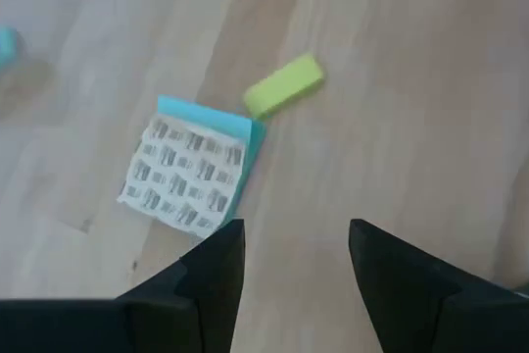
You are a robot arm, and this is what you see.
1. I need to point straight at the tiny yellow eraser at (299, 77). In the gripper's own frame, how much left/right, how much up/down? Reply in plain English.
The alignment correction needed for the tiny yellow eraser at (299, 77) in the end effector's frame is 0.7 centimetres right and 4.8 centimetres up.
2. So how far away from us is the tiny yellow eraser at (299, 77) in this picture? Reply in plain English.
The tiny yellow eraser at (299, 77) appears at a camera distance of 18.9 centimetres.
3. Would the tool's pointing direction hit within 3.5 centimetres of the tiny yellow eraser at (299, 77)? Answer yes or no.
no
